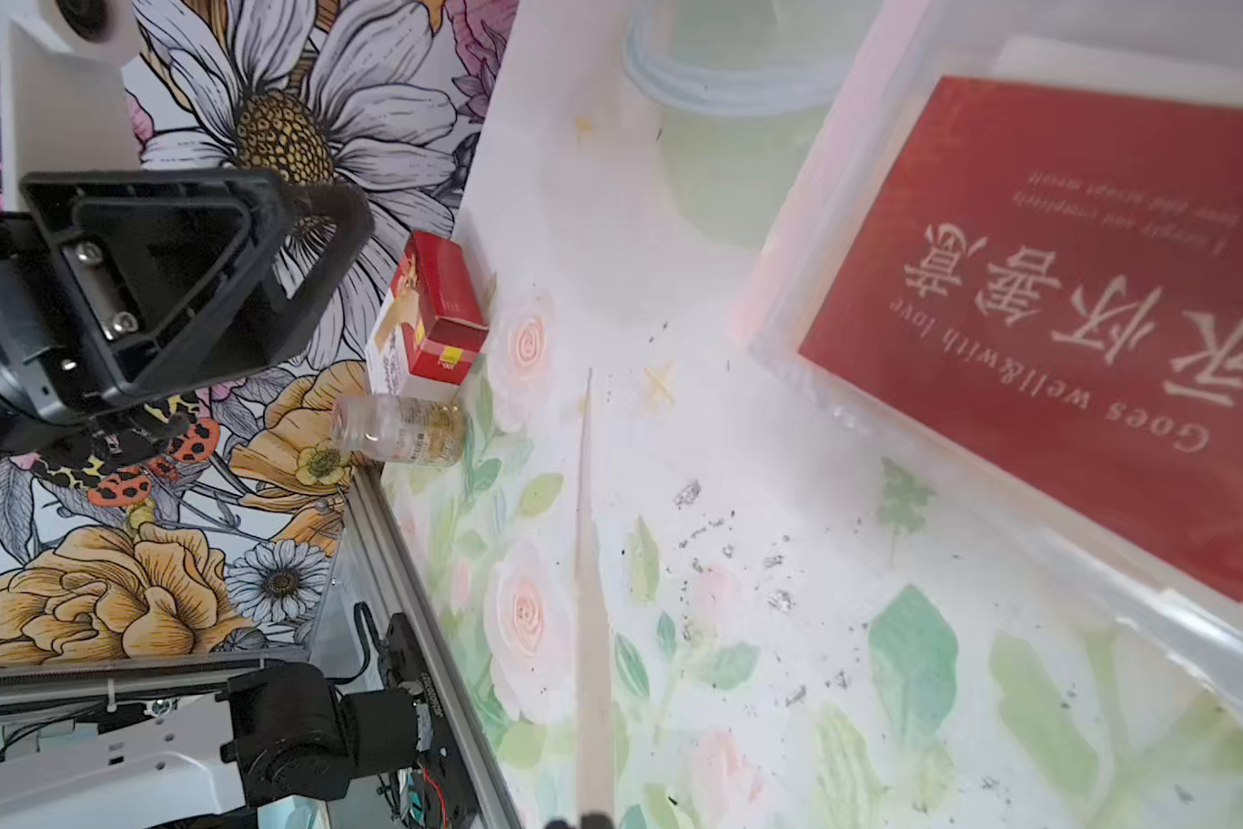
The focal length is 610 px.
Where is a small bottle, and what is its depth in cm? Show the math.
Location: (381, 426)
Edges: (332, 422), (464, 436)
Apparent size = √((464 − 332)² + (436 − 422)²) = 133 px
True size ≈ 10.0 cm
Distance from the camera = focal length × true size / apparent size = 610 × 10.0 / 133 = 45.9 cm
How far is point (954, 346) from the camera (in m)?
0.196
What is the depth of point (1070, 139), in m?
0.175
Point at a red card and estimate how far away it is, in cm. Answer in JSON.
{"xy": [1151, 293], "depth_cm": 15.8}
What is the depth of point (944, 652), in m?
0.211
